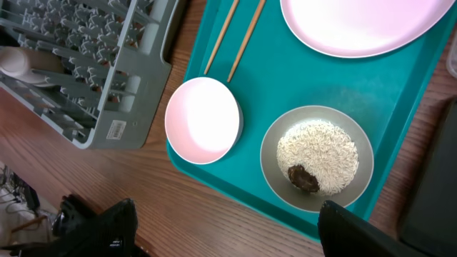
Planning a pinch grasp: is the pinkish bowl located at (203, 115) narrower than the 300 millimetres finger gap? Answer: yep
